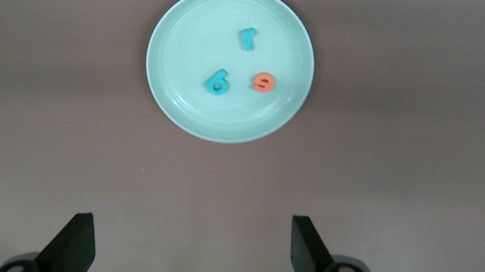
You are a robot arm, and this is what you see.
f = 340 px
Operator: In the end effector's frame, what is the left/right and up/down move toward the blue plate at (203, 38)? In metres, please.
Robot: left 0.005 metres and up 0.106 metres
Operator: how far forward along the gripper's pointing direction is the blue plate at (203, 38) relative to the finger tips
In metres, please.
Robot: 0.254 metres
